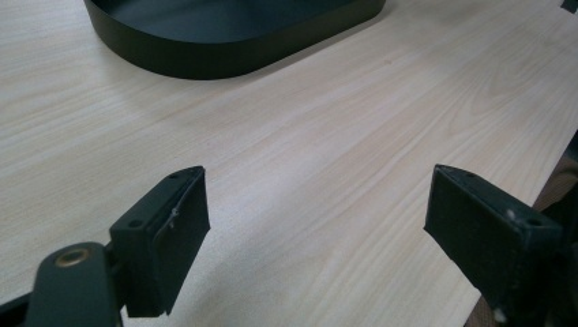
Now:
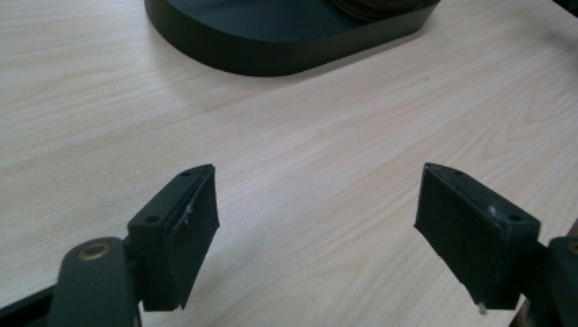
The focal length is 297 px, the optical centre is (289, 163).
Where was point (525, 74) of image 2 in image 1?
[489, 46]
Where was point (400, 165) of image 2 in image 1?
[363, 151]
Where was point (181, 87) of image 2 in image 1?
[134, 99]
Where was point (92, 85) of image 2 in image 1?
[39, 107]
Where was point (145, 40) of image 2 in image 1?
[93, 55]
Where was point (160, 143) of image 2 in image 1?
[114, 158]
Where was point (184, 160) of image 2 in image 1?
[140, 171]
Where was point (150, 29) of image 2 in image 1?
[98, 44]
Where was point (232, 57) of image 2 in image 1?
[182, 63]
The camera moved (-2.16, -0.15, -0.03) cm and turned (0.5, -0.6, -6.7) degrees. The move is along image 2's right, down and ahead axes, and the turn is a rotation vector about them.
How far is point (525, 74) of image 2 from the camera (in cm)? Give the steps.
In image 1: (489, 46)
Lens distortion: small
Without the rotation = (489, 46) rotated by (-0.5, 0.6, 6.7) degrees = (505, 73)
Shift in x = 505 - 525 = -20 px
Pixels from centre = 505 - 289 = 216 px
Depth = (focal length * move right - pixels from centre * move ahead) / shift = (297 * (-2.16) - 216 * (-0.03)) / (-20) = (-641.52 - (-6.48)) / (-20) = -635.04 / (-20) = 31.8 cm
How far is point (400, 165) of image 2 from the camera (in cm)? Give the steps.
In image 1: (363, 151)
Lens distortion: small
Without the rotation = (363, 151) rotated by (-0.5, 0.6, 6.7) degrees = (367, 162)
Shift in x = 367 - 400 = -33 px
Pixels from centre = 367 - 289 = 78 px
Depth = (focal length * move right - pixels from centre * move ahead) / shift = (297 * (-2.16) - 78 * (-0.03)) / (-33) = (-641.52 - (-2.34)) / (-33) = -639.18 / (-33) = 19.4 cm
